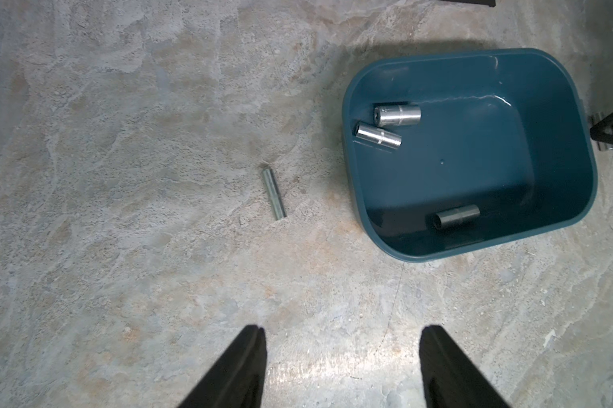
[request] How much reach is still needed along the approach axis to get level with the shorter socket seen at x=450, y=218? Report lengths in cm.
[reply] around 17.1 cm
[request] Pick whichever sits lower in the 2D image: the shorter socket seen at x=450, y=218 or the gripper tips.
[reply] the gripper tips
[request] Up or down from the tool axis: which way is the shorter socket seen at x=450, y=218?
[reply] down
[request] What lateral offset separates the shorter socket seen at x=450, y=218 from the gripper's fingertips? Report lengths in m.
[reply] right: 0.110 m
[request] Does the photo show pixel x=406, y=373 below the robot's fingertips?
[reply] yes
